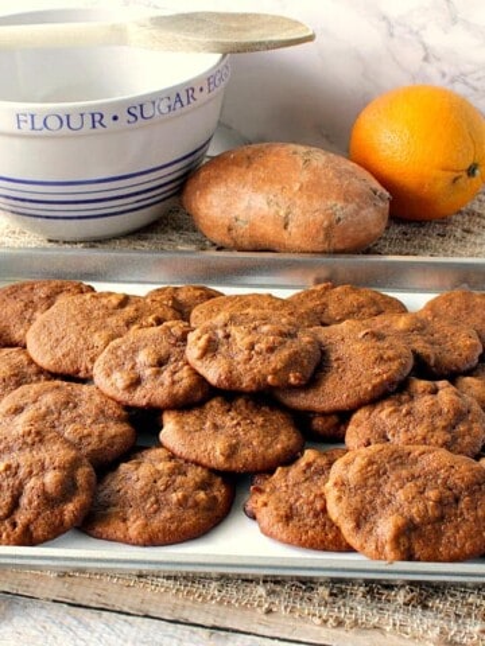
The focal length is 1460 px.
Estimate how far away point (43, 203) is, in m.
0.856
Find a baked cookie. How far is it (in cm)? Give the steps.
Location: (89, 329)
Endpoints: (28, 351), (162, 303)
Apparent size = √((162 − 28)² + (351 − 303)²) = 142 px
Real size ≈ 7.3 cm
Distance from the camera = focal length × real size ÷ apparent size = 1460 × 7.3 ÷ 142 = 75.1 cm
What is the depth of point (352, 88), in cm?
97.0
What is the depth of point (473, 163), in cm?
88.4
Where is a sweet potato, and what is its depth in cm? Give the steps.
Location: (287, 199)
Endpoints: (182, 194), (387, 207)
Apparent size = √((387 − 182)² + (207 − 194)²) = 205 px
Real size ≈ 11.9 cm
Distance from the camera = focal length × real size ÷ apparent size = 1460 × 11.9 ÷ 205 = 84.8 cm
